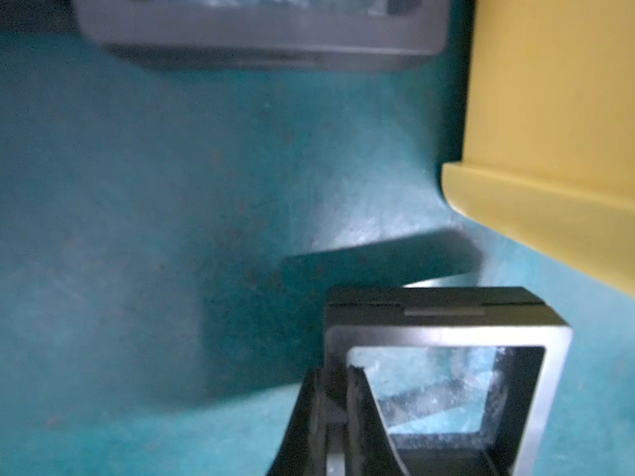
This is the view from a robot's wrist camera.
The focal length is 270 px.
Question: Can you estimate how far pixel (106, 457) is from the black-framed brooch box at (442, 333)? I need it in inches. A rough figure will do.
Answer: 5 inches

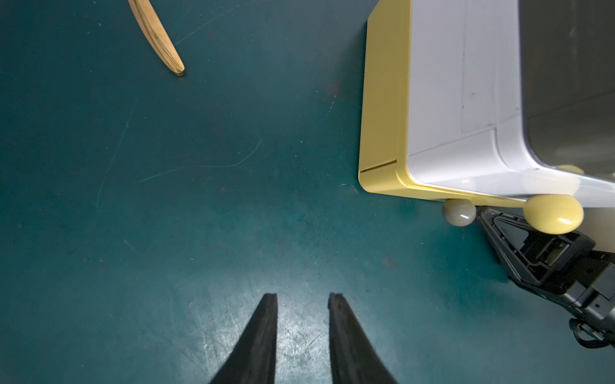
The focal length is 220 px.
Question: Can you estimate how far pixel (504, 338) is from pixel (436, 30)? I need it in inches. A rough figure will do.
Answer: 13 inches

